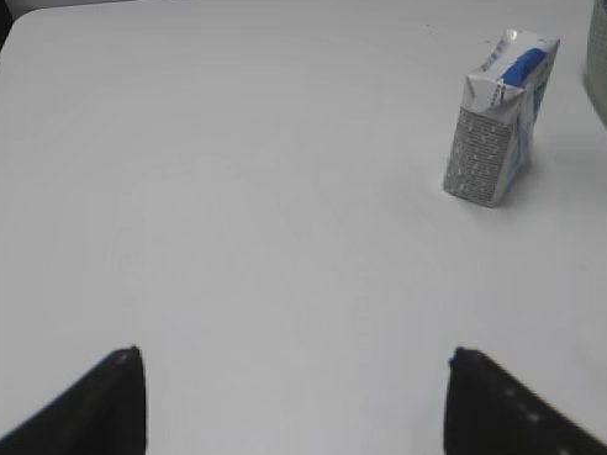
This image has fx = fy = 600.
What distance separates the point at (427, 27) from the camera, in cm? Around 59cm
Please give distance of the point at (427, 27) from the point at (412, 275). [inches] Around 12in
